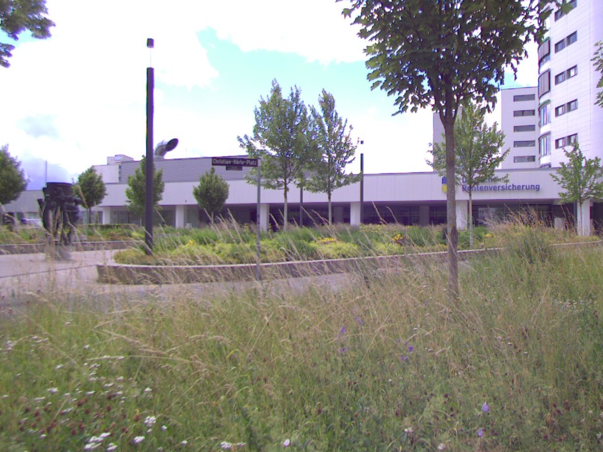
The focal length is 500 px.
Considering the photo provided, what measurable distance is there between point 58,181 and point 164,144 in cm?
4534

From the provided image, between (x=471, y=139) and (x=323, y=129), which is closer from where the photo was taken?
(x=471, y=139)

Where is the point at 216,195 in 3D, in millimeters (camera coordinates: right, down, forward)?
(-7108, -2451, 43340)

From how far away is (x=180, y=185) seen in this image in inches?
2110

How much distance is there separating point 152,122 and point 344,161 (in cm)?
1088

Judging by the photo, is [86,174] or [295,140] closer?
[295,140]

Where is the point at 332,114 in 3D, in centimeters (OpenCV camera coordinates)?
(147, -498, 2315)

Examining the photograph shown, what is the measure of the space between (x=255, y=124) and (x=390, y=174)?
963 inches

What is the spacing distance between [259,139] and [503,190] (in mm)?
26613

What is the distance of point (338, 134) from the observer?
901 inches

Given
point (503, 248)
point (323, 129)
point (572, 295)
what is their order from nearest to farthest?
point (572, 295)
point (503, 248)
point (323, 129)

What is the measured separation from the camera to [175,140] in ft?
225

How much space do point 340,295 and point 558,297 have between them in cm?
304

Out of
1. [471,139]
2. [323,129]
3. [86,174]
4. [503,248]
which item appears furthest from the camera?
[86,174]

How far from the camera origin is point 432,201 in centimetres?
4744

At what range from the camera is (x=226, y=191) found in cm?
4338

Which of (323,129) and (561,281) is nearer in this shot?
(561,281)

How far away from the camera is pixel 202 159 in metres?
63.3

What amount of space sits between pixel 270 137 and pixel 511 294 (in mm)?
14517

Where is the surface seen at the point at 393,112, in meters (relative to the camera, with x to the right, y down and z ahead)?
(1.15, -1.36, 6.14)

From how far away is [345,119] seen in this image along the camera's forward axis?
2270 centimetres

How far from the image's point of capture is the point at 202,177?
43.6 metres

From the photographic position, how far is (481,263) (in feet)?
29.2
